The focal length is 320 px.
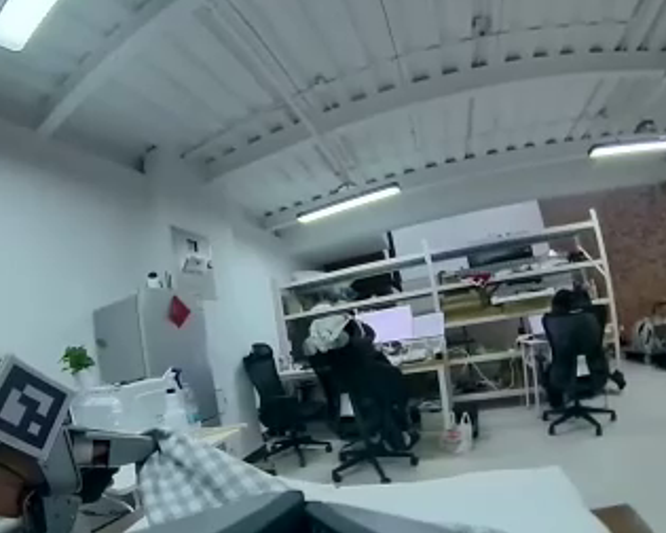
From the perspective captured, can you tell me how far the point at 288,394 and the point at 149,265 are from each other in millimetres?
2000

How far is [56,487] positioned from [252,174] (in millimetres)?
3414

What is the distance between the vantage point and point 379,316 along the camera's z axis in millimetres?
3244

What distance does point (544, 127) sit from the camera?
307.5cm

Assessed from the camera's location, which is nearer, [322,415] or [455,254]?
[322,415]

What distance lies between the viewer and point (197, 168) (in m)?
2.868

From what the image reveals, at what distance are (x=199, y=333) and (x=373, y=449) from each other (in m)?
1.527

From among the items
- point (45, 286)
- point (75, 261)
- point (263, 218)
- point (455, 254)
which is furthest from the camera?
point (263, 218)

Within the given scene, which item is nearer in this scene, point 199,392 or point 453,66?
point 199,392

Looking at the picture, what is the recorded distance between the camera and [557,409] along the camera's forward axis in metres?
2.442

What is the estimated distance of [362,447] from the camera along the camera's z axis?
2202 millimetres

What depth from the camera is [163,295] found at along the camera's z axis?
167.7cm

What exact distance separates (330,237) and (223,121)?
7.728ft

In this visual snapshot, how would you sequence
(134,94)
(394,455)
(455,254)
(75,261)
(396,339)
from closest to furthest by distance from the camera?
1. (75,261)
2. (134,94)
3. (394,455)
4. (396,339)
5. (455,254)

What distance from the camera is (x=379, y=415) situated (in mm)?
1919

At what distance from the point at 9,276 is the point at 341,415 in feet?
7.227

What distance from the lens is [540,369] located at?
7.892 ft

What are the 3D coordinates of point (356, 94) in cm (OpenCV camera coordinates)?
(19.3, -135.3, 245.5)

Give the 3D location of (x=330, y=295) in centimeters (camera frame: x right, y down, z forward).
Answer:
(-2.7, 40.7, 459.3)

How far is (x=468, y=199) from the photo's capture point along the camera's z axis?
13.038 feet

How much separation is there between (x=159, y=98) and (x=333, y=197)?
8.136 ft

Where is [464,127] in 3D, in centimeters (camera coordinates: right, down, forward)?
(128.1, -139.3, 306.2)
